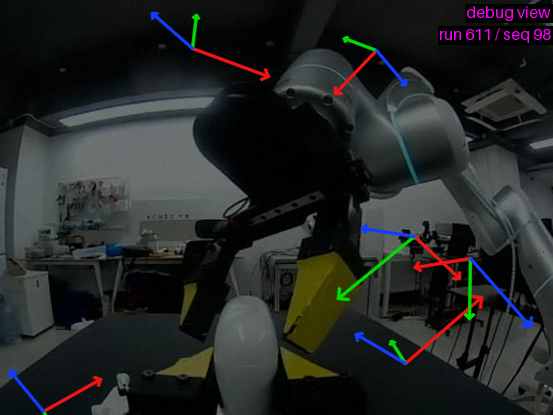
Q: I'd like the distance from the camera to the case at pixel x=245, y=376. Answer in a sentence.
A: I'd estimate 0.08 m.
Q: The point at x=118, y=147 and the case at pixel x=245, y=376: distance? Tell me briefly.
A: Close to 3.64 m.
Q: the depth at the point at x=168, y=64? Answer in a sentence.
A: I'd estimate 2.80 m.
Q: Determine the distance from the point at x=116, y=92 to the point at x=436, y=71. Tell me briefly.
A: Straight line: 4.38 m.
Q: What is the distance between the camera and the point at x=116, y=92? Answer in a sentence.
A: I'd estimate 2.71 m.
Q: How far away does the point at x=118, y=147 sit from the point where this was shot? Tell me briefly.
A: Looks like 2.99 m.
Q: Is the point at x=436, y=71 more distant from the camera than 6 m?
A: no
